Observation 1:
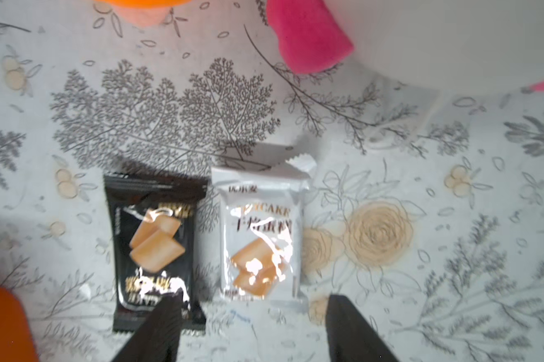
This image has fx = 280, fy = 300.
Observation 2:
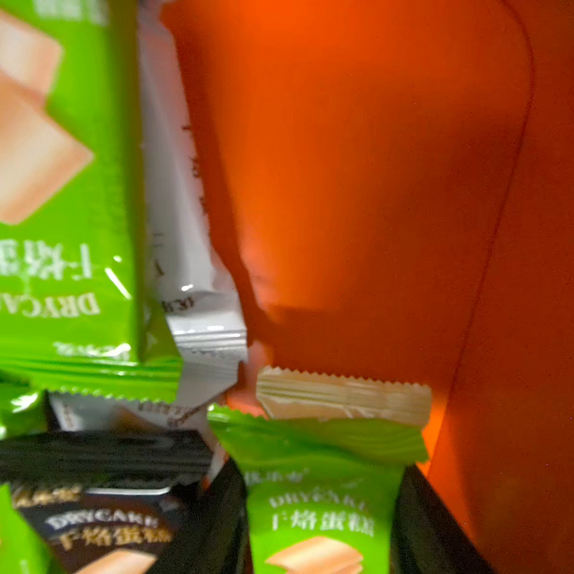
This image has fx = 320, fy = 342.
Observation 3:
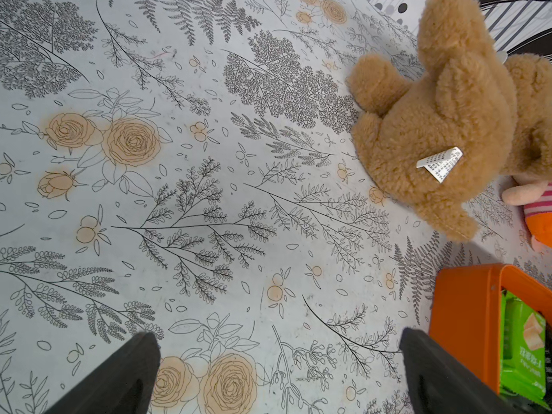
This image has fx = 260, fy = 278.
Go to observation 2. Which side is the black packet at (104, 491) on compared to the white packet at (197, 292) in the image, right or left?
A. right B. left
B
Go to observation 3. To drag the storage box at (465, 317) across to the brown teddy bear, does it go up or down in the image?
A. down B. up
B
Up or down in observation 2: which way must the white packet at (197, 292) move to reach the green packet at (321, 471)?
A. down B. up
A
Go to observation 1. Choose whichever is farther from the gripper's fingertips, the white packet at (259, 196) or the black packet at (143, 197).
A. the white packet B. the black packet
B
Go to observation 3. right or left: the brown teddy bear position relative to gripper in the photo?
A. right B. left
A
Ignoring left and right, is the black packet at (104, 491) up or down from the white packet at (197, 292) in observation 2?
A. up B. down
B
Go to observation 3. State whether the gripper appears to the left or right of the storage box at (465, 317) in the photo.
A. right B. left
B
